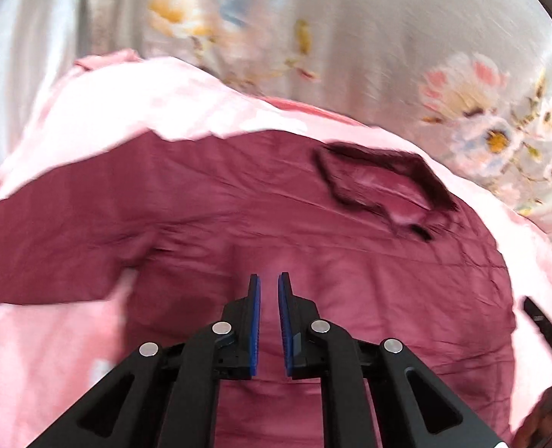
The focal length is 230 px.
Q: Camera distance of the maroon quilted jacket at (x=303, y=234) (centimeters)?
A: 23.5 centimeters
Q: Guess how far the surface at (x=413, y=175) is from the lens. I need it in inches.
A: 13.1 inches
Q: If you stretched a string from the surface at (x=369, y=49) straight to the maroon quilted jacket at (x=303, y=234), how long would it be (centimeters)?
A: 33.0 centimeters
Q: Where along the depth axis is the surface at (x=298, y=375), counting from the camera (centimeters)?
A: 6.5 centimeters
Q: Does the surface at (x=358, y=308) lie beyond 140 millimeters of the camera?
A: Yes
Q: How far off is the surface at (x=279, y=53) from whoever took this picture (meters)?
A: 0.346 meters
